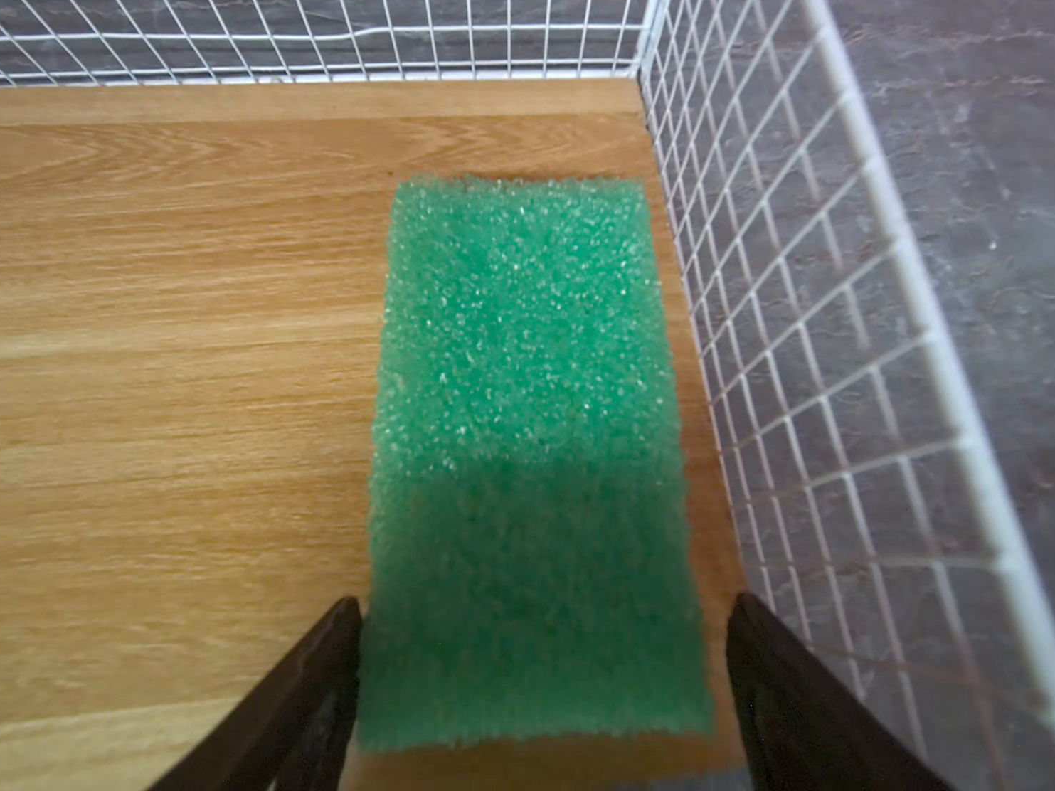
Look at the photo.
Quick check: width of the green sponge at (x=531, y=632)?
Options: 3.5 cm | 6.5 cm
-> 6.5 cm
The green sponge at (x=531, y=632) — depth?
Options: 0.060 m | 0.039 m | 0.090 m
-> 0.090 m
